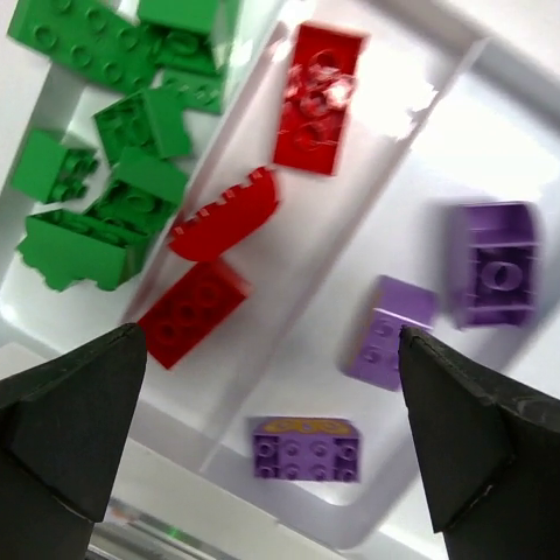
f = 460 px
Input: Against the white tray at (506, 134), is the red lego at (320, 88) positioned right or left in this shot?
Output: left
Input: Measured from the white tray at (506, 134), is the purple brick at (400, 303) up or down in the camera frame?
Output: down
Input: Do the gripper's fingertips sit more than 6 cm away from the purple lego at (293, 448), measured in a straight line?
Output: yes
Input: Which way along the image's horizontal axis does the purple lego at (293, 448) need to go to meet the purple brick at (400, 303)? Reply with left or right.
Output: right
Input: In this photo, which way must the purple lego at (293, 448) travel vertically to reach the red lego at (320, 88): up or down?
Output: up
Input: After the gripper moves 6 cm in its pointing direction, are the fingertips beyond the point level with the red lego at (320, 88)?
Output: no
